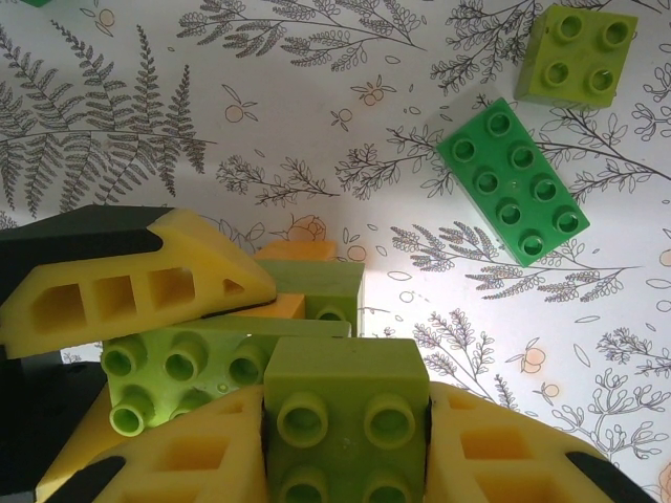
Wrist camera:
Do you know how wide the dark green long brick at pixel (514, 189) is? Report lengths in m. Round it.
Approx. 0.03 metres.
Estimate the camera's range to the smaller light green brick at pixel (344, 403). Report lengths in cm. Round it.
Approx. 8 centimetres.
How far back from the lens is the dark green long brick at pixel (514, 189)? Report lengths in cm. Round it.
Approx. 16 centimetres.
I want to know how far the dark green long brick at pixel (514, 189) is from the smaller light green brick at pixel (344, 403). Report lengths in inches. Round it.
Approx. 5 inches.
